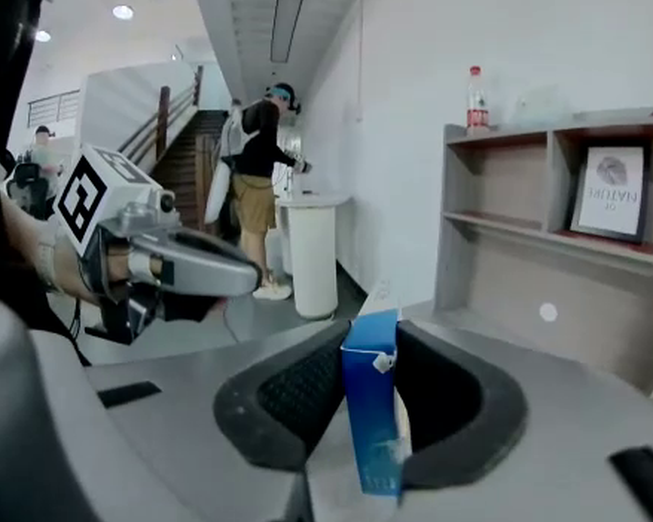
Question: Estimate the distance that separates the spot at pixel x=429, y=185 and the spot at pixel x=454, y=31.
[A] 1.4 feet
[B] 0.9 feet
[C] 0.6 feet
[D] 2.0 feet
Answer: D

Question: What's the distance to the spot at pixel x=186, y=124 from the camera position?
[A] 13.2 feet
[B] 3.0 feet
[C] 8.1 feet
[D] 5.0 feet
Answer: A

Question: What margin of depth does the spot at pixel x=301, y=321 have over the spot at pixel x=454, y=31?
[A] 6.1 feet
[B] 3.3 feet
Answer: B

